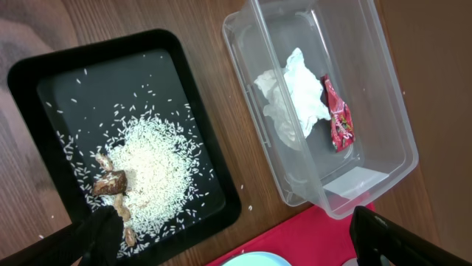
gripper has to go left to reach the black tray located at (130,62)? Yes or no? Yes
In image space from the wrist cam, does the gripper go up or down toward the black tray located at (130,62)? Up
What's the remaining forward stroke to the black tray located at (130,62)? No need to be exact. 0.26 m
